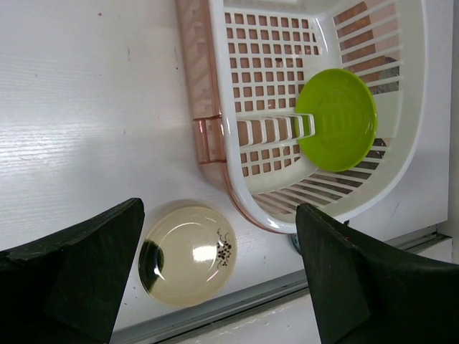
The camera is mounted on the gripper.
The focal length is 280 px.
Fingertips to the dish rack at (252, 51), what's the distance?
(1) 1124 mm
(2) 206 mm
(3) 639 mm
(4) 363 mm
(4)

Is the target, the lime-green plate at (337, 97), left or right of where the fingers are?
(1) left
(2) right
(2)

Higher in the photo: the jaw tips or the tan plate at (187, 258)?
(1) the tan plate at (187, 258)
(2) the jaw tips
(2)

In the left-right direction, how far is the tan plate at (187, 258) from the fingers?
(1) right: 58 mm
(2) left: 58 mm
(2)

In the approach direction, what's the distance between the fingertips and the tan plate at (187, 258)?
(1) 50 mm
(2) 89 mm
(2)

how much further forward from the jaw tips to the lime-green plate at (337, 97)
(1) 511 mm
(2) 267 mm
(2)

